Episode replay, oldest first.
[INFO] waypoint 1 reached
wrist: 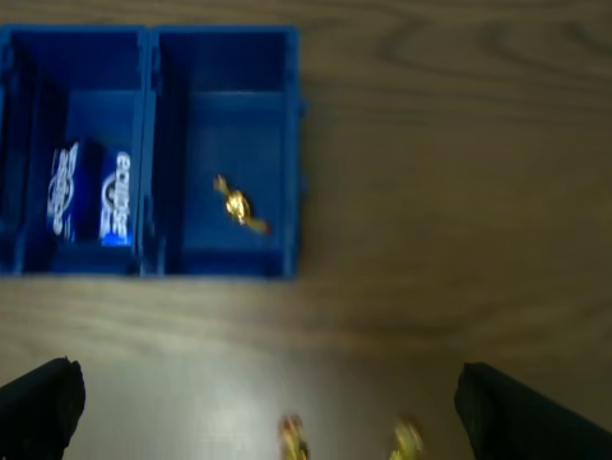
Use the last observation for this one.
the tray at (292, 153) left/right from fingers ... 0.8 cm to the right
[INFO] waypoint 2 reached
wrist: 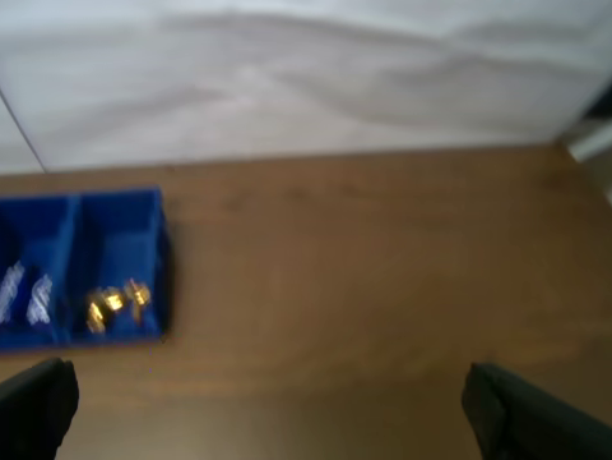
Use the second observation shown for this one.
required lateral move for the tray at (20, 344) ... left
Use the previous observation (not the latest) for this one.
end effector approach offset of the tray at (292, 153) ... 18.1 cm
